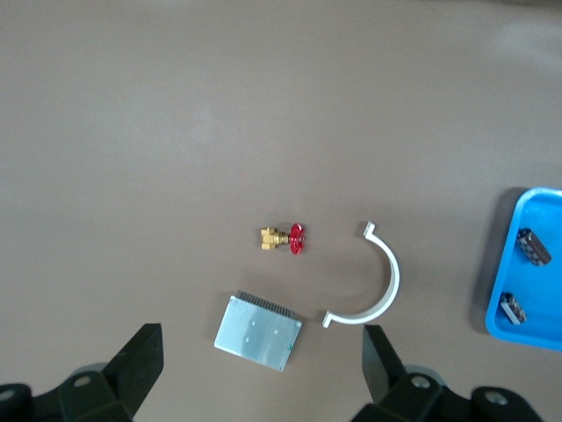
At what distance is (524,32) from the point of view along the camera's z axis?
21.43 inches

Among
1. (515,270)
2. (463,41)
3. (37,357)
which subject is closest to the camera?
(463,41)

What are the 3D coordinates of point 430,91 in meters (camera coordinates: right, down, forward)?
(0.244, -0.204, 0.561)

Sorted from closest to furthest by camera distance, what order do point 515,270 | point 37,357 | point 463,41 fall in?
point 463,41 → point 515,270 → point 37,357

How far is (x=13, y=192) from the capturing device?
61.3cm

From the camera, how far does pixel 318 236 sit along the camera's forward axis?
23.59 inches

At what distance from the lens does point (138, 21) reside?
56.9 cm

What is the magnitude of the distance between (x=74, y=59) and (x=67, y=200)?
0.246m

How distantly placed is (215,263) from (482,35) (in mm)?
588

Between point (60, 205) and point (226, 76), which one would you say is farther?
point (60, 205)

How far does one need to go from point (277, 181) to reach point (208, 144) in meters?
0.135

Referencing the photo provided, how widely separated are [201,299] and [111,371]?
52.7 cm

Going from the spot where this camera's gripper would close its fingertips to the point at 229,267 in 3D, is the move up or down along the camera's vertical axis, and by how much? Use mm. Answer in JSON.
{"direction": "down", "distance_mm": 33}

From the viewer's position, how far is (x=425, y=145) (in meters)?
0.572

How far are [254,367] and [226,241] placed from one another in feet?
0.799

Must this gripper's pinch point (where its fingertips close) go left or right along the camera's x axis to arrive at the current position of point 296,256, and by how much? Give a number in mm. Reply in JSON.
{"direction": "right", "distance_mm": 33}

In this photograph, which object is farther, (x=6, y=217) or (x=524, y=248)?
(x=6, y=217)

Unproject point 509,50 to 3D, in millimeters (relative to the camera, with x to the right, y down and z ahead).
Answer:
(367, -267, 548)

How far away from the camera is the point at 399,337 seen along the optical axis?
24.18 inches

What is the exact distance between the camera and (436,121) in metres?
0.567

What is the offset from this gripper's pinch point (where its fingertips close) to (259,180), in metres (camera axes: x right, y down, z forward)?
(-0.032, -0.121, 0.428)

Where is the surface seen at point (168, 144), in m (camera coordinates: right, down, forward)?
(-0.201, -0.122, 0.591)

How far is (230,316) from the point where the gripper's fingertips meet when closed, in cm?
44.3

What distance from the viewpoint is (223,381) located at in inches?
25.22

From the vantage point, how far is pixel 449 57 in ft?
1.816

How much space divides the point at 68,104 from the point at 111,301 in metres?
0.361

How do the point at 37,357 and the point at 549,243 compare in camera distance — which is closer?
the point at 549,243
